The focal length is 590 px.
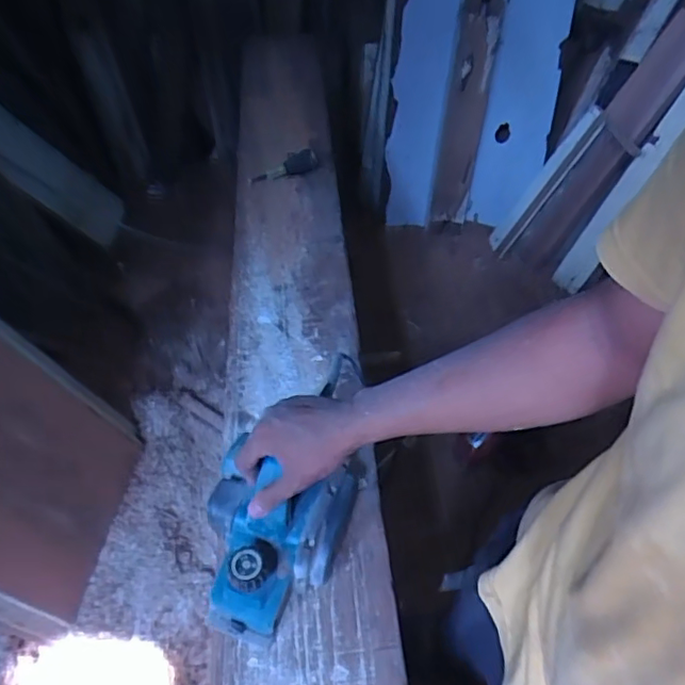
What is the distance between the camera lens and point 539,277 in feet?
6.872

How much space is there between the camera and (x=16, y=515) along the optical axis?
973 mm

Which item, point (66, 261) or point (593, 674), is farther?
point (66, 261)

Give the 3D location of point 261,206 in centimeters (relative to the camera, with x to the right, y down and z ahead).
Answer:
(-14.9, -25.2, 109.4)

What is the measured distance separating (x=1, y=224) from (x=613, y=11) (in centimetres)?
219.4

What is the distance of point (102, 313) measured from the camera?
1533mm

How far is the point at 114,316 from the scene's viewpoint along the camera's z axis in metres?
1.550

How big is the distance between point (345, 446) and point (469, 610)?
0.842ft

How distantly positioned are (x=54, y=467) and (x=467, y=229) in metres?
1.652

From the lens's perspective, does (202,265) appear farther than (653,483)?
Yes

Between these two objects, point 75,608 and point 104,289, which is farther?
point 104,289

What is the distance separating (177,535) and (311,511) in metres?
0.525

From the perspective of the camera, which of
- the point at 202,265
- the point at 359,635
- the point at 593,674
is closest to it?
the point at 593,674

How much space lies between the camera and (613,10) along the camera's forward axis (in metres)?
2.212

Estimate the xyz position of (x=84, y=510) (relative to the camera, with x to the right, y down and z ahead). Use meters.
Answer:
(-0.466, 0.304, 1.075)

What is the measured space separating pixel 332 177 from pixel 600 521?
3.149ft

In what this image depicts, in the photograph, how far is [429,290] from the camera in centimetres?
210.8

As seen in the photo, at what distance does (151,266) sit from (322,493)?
1263mm

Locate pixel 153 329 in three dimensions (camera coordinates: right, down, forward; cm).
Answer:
(-50.2, -3.4, 158.2)

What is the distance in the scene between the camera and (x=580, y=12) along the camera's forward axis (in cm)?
204.6

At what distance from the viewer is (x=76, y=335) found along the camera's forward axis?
55.34 inches

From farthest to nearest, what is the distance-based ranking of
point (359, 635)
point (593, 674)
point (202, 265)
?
1. point (202, 265)
2. point (359, 635)
3. point (593, 674)

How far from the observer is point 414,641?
3.814 feet
